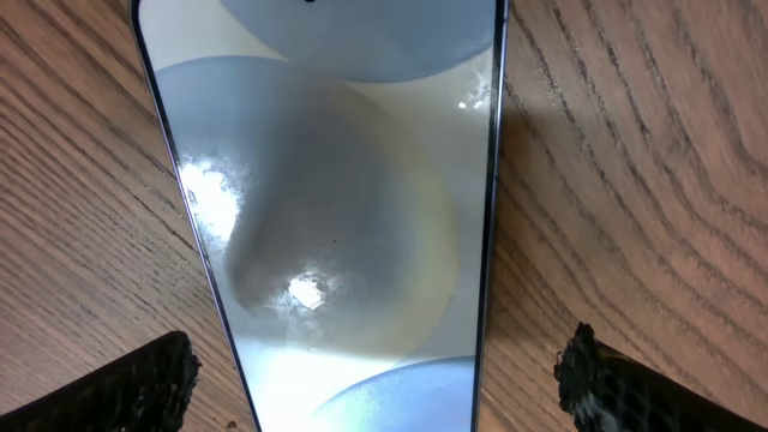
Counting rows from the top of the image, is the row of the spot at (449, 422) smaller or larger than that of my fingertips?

larger

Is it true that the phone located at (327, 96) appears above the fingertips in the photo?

yes

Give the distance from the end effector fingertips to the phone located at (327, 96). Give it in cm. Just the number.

6.2

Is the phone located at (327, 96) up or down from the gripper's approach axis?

up

